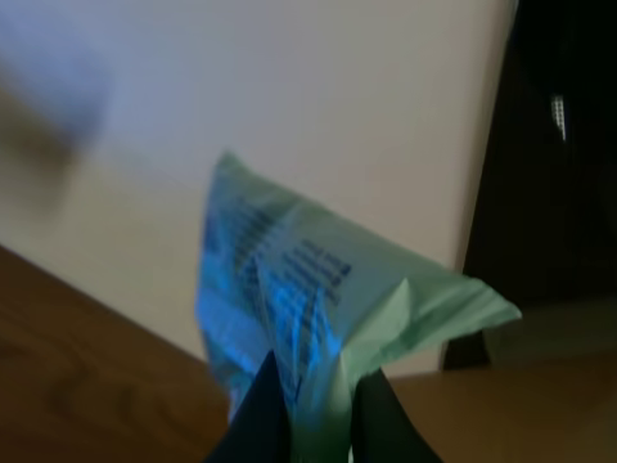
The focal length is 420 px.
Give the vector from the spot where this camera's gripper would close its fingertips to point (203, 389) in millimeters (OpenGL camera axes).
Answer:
(-155, -197, -521)

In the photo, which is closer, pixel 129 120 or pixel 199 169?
pixel 129 120

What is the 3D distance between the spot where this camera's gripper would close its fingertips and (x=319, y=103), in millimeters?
175

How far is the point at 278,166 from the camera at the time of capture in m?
0.271

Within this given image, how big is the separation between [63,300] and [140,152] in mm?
206

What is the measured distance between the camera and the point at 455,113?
0.250m

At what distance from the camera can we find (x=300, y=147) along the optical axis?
0.853 feet

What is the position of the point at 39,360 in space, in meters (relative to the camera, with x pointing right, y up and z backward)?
(-0.220, -0.106, -0.341)

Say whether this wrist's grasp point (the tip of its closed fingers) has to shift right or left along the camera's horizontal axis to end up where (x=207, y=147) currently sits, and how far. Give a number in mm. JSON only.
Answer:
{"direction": "left", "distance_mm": 62}

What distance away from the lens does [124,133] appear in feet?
0.784

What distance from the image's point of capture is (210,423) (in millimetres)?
616

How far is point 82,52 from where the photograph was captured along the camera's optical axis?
0.645 ft

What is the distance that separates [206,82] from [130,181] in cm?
9.7

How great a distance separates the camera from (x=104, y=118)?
0.229 meters

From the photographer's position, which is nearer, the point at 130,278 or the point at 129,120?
the point at 129,120

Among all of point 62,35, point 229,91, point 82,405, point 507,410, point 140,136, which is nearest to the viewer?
point 62,35

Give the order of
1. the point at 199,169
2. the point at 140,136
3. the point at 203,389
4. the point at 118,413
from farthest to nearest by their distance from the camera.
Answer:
the point at 203,389 > the point at 118,413 > the point at 199,169 > the point at 140,136

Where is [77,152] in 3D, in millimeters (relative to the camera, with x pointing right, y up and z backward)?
(-138, 47, -249)

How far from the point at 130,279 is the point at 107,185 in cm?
13.8

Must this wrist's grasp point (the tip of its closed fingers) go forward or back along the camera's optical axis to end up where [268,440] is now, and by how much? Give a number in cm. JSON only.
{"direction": "back", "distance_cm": 3.7}

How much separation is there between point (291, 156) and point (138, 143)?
92 millimetres

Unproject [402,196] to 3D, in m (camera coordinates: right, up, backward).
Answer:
(0.070, 0.026, -0.309)

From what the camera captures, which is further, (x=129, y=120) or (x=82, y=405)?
(x=82, y=405)

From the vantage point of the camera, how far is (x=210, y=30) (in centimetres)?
19.3

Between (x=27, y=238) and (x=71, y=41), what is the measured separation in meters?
0.193

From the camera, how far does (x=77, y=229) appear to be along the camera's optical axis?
316 mm
